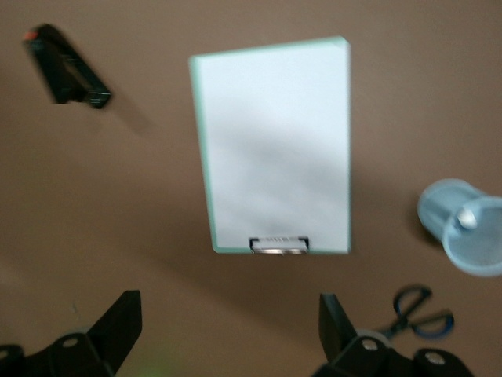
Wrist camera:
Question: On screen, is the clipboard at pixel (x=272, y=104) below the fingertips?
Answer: No.

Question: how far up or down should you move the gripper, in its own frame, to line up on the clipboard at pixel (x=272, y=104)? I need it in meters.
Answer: 0.151 m up.

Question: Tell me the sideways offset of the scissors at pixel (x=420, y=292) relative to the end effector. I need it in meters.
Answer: 0.274 m to the right.

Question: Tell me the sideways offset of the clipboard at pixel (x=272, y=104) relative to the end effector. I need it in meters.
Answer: 0.042 m to the right.

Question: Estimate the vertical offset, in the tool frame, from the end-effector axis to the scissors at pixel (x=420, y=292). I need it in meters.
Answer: 0.134 m down.

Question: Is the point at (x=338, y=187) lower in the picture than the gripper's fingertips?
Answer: No.

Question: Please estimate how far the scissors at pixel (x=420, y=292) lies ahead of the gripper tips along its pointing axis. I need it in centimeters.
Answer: 28.7 cm.

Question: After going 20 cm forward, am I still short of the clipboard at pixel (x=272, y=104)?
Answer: Yes.

